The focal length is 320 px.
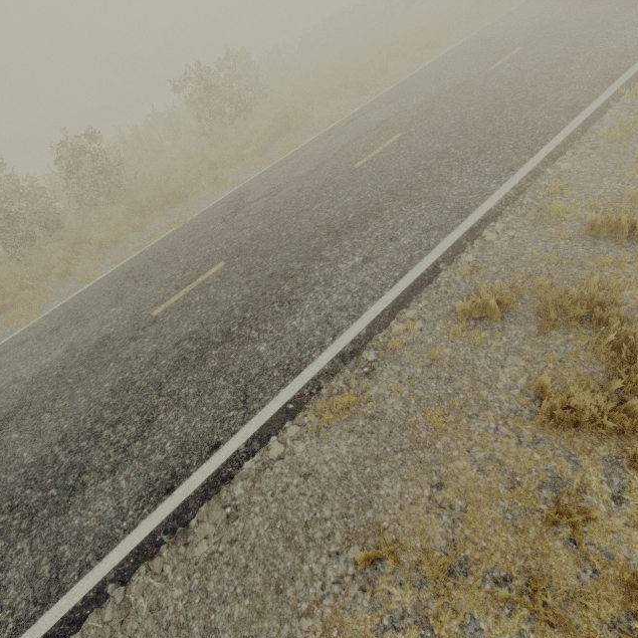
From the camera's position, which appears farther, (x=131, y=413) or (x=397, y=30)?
(x=397, y=30)

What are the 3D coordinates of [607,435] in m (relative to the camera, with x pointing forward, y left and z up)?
(2.83, -2.54, -1.03)

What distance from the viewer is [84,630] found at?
327cm

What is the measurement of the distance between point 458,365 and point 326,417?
1755 millimetres

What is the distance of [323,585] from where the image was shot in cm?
294

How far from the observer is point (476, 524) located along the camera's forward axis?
2891mm

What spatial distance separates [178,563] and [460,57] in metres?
15.9

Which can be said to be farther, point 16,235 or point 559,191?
point 16,235

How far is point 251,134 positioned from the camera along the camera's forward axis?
14.4 meters

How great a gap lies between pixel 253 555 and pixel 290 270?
4.27m

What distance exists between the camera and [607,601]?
2385 millimetres

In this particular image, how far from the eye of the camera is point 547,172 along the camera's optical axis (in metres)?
5.95

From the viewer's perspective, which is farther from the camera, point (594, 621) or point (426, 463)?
point (426, 463)

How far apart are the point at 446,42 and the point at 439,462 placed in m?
18.6

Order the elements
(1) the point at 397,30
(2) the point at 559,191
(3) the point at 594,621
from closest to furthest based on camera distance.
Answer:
1. (3) the point at 594,621
2. (2) the point at 559,191
3. (1) the point at 397,30

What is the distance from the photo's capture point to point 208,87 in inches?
585

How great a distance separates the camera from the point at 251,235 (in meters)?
7.32

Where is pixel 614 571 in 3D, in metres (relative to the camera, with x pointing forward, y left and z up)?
(2.47, -2.27, -1.94)

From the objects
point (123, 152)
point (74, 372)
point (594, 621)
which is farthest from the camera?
point (123, 152)

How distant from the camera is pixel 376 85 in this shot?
1308 cm

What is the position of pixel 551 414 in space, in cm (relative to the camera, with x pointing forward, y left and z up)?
(326, -235, -97)
